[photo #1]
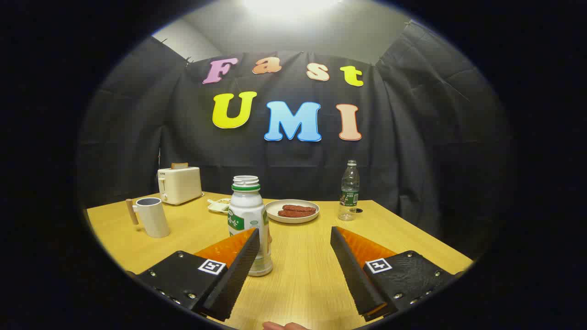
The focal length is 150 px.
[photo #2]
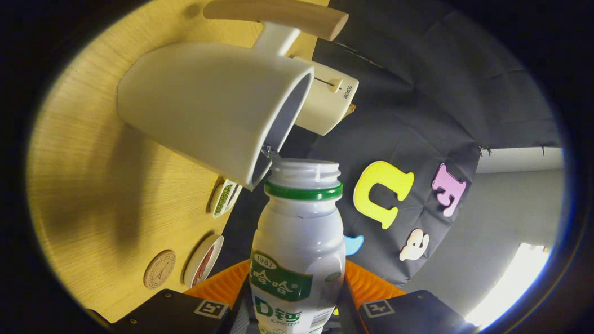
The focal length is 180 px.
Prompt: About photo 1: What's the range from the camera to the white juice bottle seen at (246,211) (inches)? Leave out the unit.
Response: 6.8

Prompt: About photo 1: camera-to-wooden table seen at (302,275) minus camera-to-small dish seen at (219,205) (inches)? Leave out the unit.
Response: -11.4

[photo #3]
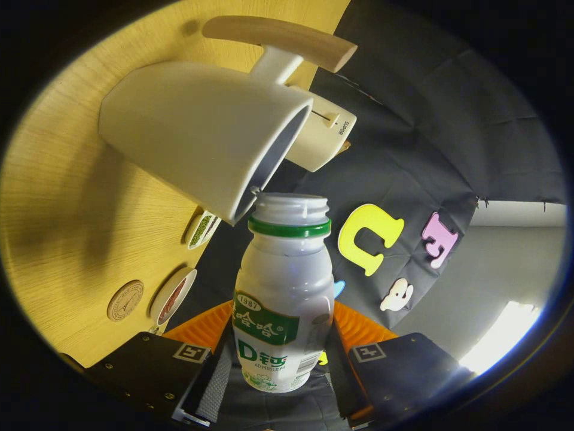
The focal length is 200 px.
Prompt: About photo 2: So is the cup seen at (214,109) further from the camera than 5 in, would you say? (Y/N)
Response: N

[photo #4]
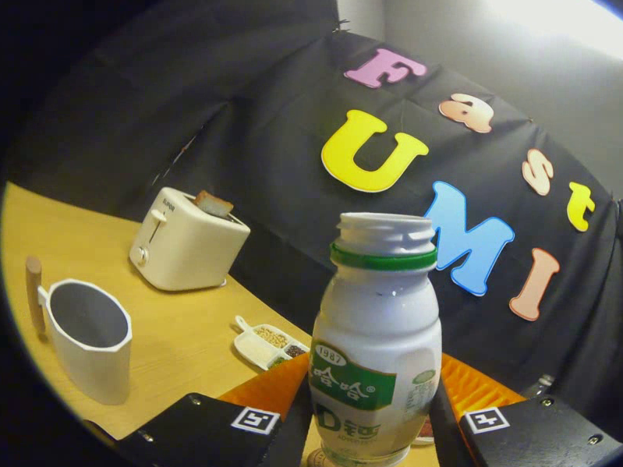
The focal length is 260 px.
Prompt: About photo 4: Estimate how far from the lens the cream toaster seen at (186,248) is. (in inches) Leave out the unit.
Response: 15.0

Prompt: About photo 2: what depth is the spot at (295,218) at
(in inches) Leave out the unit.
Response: 3.3

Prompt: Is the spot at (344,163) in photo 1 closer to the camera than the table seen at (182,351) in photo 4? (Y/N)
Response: N

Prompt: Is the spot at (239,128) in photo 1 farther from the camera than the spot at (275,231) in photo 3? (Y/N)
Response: Y

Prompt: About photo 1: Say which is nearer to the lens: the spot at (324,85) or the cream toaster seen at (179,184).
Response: cream toaster seen at (179,184)

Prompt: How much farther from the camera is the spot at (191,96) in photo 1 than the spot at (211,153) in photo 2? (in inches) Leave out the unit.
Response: 31.5

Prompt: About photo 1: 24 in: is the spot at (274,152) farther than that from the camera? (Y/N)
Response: Y

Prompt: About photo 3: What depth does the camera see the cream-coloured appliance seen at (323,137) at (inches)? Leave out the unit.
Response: 13.4

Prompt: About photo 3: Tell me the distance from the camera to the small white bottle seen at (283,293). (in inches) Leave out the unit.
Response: 3.2

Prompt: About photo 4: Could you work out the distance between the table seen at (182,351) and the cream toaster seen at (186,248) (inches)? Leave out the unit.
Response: 7.2

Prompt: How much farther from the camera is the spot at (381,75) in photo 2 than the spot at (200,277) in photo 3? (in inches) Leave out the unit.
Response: 6.2

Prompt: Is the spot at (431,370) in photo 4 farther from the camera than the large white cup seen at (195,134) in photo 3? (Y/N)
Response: Y

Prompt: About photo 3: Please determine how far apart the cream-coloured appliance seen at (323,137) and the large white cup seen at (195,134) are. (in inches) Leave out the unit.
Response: 13.1

